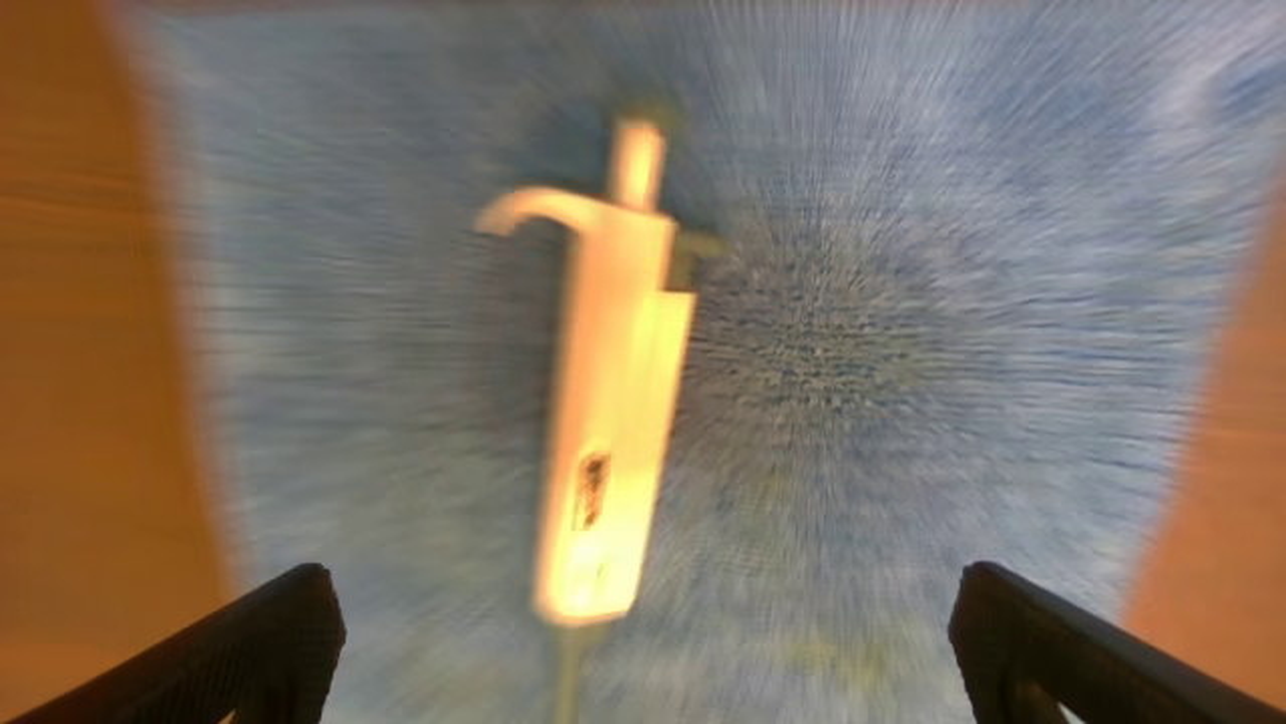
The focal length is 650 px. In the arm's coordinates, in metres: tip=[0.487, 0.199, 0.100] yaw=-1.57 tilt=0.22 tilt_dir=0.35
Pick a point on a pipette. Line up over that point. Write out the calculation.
Pipette: at (607, 411)
Where the gripper would land: (678, 396)
Offset right in the picture ≈ -0.019 m
Offset up in the picture ≈ -0.001 m
Picture right, in the arm's axes = (cos(yaw), sin(yaw)) = (cos(-1.57), sin(-1.57)) = (0.001, -1.000)
Picture up, in the arm's axes = (-sin(yaw), cos(yaw)) = (1.000, 0.001)
Move = offset right × picture right + offset up × picture up = -0.019 × (0.001, -1.000) + (-0.001) × (1.000, 0.001) = (-0.001, 0.019) m
Target = tip + move = (0.487, 0.199) + (-0.001, 0.019) = (0.486, 0.218) m
Distance to move = √((-0.001)² + 0.019²) = 0.019 m
Already lined up (within 0.02 m)? 0.019 < 0.02, so yes
